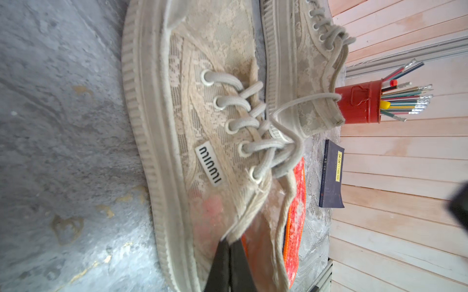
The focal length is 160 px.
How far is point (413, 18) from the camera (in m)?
0.471
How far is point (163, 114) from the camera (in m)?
0.092
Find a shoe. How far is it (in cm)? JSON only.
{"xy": [306, 45], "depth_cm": 19.5}
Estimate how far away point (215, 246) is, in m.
0.092
